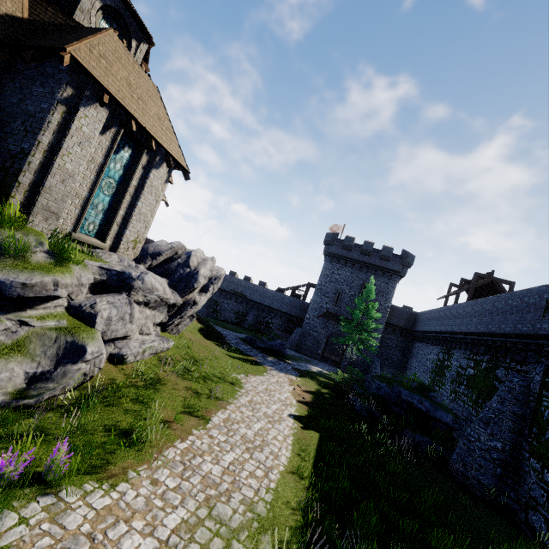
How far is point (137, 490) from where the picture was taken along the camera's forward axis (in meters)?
5.89

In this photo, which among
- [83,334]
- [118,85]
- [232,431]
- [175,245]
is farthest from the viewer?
[175,245]

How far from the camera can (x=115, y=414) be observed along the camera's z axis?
7988mm

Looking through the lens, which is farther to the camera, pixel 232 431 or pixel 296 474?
pixel 232 431

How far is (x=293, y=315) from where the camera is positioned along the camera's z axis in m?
41.3

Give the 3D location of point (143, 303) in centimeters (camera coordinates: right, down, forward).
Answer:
(-560, 123, 1174)

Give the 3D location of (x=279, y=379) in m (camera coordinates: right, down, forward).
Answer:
(0.33, 7.24, 18.92)

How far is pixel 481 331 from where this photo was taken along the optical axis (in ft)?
58.7

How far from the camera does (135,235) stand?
1354 cm

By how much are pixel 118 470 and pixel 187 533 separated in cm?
211

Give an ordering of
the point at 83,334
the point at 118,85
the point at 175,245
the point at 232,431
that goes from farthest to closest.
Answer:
the point at 175,245, the point at 118,85, the point at 232,431, the point at 83,334

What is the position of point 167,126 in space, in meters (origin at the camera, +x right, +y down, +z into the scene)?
(-5.54, -7.67, 14.23)

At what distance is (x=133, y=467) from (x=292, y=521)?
4034 millimetres

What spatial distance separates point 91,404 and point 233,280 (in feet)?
122

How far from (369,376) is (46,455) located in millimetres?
20270

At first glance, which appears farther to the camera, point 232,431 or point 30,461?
point 232,431

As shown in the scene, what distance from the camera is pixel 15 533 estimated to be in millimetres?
4238

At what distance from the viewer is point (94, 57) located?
977 centimetres

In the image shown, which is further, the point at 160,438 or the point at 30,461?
the point at 160,438

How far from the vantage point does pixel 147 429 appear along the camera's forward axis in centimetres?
754

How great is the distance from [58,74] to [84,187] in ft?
12.1

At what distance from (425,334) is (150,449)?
30.3 metres

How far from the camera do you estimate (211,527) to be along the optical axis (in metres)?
5.63
